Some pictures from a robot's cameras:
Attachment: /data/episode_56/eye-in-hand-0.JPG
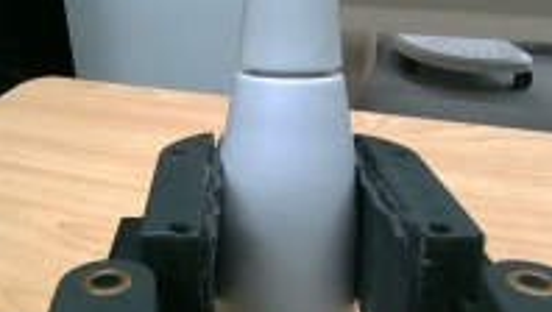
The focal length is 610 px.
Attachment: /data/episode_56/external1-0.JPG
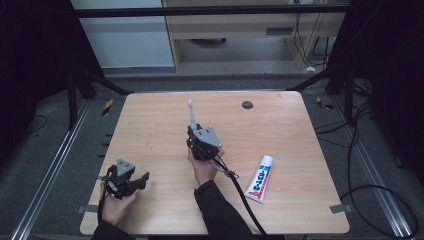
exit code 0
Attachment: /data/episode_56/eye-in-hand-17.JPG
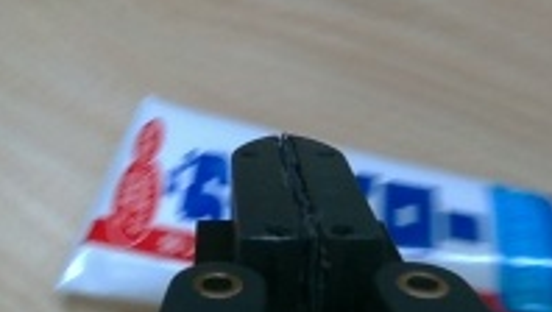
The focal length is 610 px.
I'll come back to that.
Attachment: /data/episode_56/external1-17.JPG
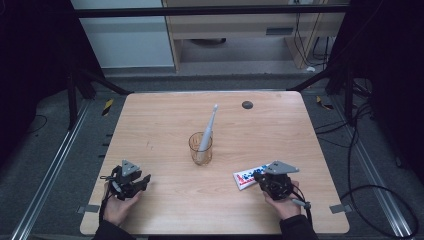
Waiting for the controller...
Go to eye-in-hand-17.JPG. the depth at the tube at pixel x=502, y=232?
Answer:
About 13.4 cm.
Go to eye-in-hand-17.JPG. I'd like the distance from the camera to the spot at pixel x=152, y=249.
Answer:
Roughly 14.4 cm from the viewpoint.
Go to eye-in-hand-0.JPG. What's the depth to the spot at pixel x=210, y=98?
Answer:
47.3 cm.
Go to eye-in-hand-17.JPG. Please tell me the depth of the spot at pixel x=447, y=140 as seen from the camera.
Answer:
18.4 cm from the camera.
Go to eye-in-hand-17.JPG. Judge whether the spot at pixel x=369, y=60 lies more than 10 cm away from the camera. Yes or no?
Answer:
Yes.
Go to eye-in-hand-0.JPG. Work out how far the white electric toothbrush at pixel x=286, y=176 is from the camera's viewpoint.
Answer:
I'd say 9.2 cm.
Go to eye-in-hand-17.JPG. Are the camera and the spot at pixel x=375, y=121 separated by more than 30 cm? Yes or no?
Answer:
No.
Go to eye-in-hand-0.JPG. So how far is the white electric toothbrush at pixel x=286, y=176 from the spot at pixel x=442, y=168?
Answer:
About 29.8 cm apart.
